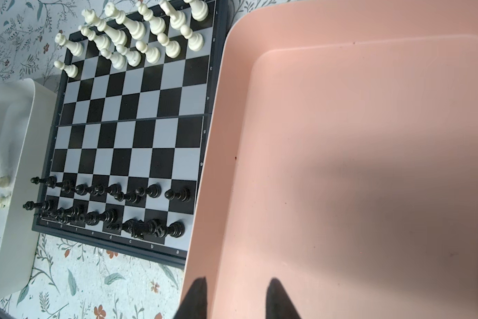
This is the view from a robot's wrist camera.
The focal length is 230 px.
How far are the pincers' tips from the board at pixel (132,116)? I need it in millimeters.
210
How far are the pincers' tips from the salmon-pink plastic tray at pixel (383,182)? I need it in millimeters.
127
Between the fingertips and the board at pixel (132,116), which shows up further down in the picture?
the fingertips
